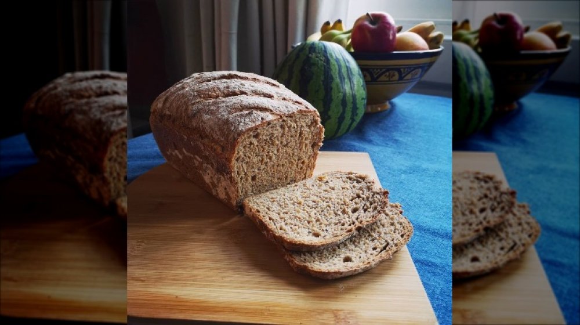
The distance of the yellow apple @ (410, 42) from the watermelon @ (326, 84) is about 0.2 m.
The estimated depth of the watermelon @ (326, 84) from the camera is 1.5 m.
